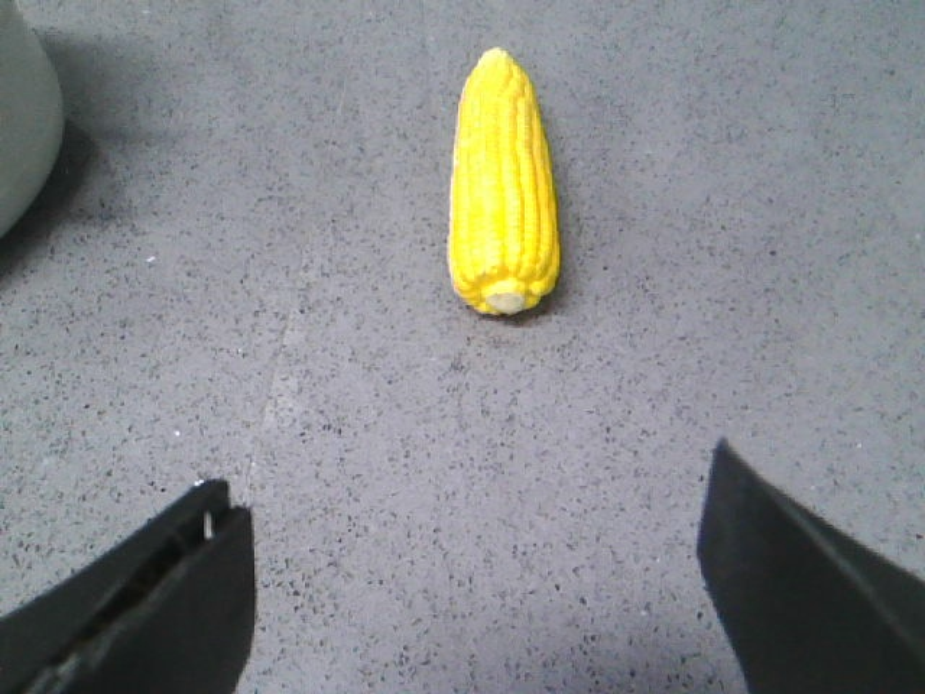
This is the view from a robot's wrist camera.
Q: What do the fingertips have to move, sideways, up/down and forward/back, to reach the corn?
A: Right by 0.7 inches / up by 0.8 inches / forward by 9.2 inches.
